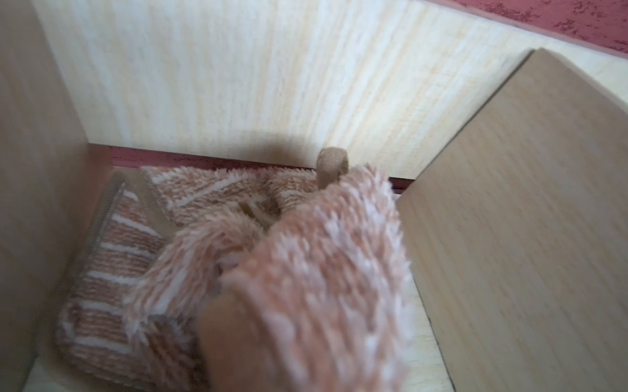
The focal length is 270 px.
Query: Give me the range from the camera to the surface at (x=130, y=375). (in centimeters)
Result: Around 7.2 centimeters
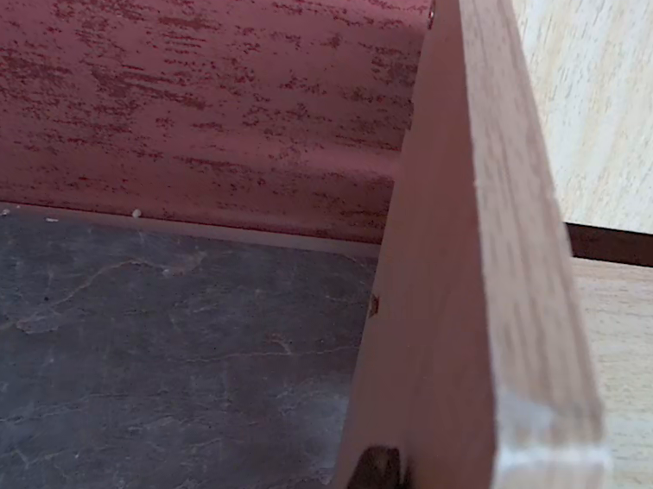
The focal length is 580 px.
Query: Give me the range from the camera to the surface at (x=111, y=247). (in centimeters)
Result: Around 52.7 centimeters
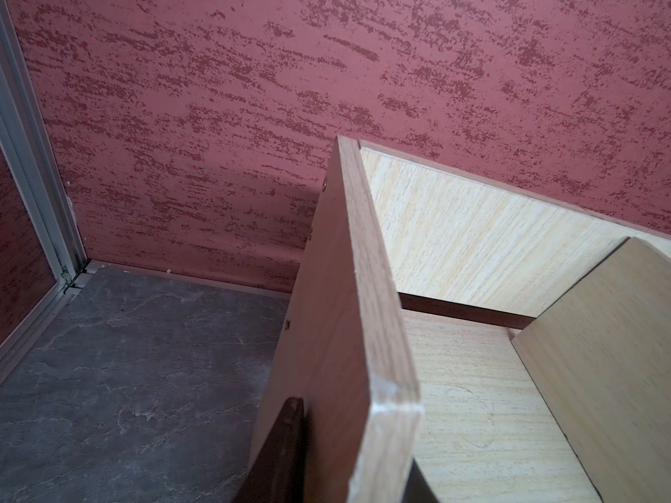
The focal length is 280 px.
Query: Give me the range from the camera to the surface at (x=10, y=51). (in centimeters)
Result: Around 29.6 centimeters
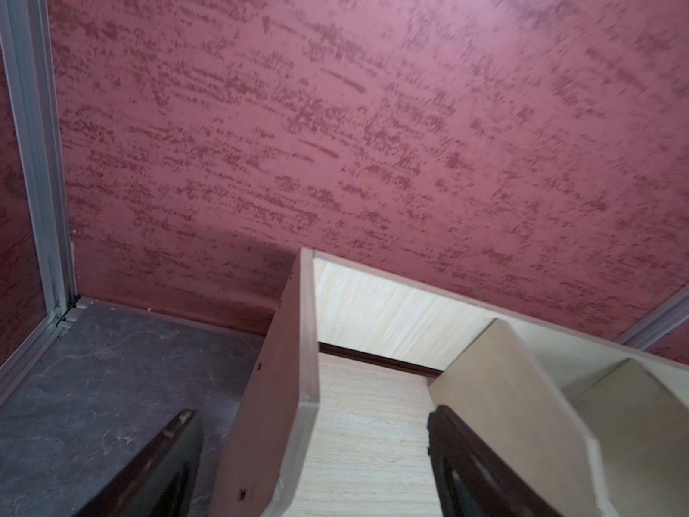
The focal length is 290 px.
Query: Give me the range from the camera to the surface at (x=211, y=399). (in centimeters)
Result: Around 46.1 centimeters
